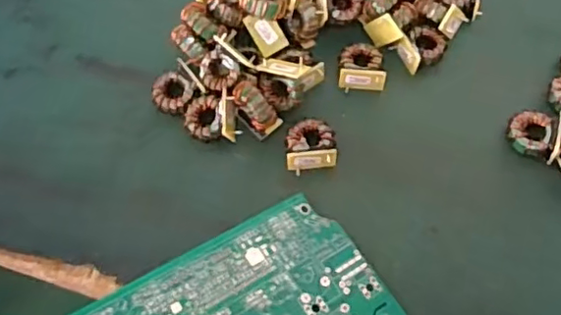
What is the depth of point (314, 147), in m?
0.427
